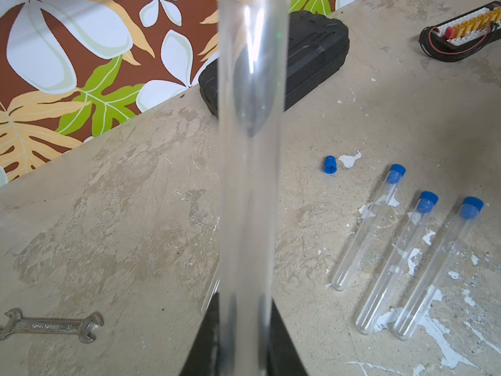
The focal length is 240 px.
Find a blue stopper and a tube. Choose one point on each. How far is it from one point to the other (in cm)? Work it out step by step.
Blue stopper: pixel (331, 163), depth ≈ 31.5 cm
Tube: pixel (418, 303), depth ≈ 22.5 cm
Offset in the image plane ≈ 13.5 cm
Depth offset = 31.5 − 22.5 = 9.0 cm
Total distance = √(offset in the image plane² + depth offset²) = √(13.5² + 9.0²) = 16.2 cm
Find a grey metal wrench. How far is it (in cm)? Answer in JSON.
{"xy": [32, 325], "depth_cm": 29.6}
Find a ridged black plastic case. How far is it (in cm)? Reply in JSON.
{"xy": [319, 35], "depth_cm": 38.6}
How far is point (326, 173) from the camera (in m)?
0.324
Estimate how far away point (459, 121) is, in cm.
32.1
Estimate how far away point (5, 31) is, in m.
0.348
